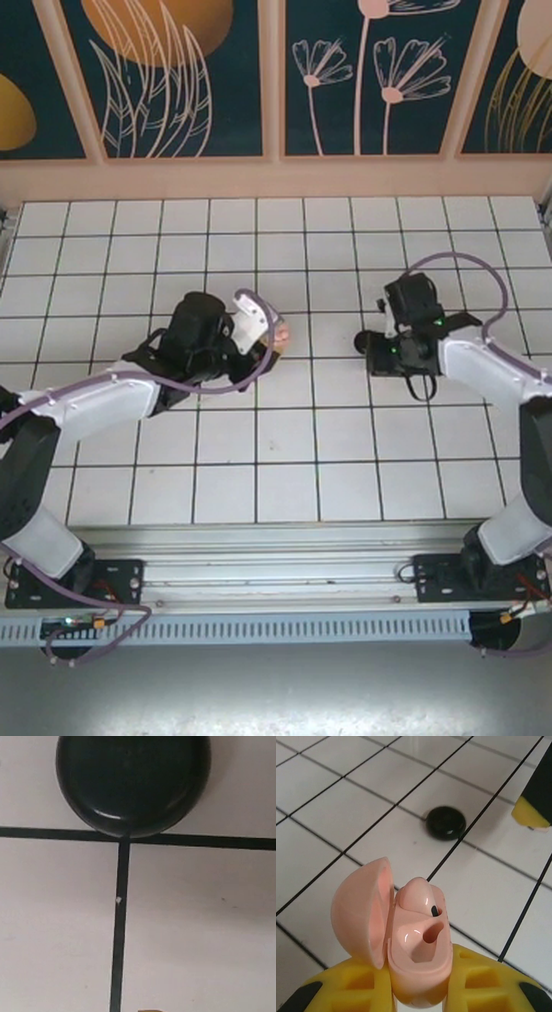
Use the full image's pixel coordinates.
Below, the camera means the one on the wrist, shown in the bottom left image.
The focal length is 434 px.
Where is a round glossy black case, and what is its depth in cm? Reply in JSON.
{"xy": [132, 758], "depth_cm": 13.1}
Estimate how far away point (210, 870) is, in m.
0.15
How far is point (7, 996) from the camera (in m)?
0.16
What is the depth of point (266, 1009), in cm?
14.5
